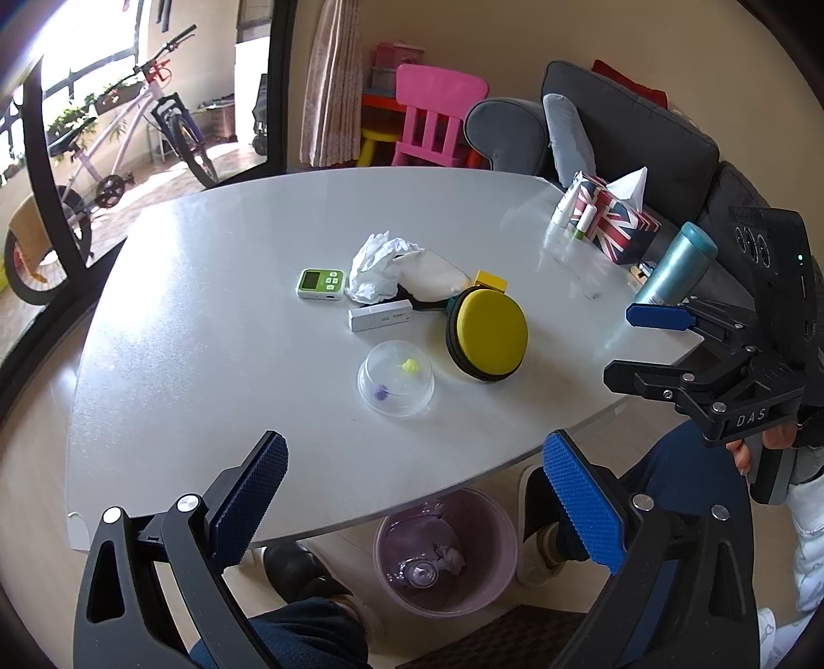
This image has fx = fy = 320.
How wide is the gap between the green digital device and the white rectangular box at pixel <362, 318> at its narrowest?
35 millimeters

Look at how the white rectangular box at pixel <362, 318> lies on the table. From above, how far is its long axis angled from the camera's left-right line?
22 degrees

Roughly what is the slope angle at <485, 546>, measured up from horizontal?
85 degrees

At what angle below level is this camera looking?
49 degrees

